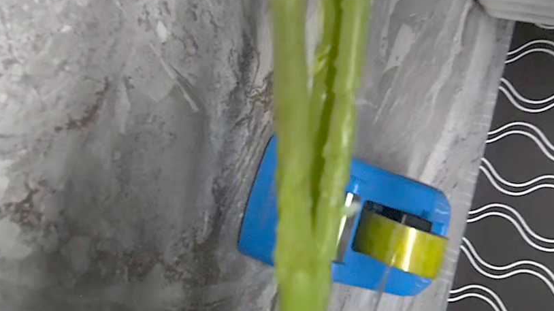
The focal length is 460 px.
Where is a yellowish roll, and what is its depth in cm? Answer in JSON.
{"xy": [410, 249], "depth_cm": 20.7}
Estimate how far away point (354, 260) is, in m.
0.21
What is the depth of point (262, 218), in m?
0.20
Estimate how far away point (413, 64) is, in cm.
29.2
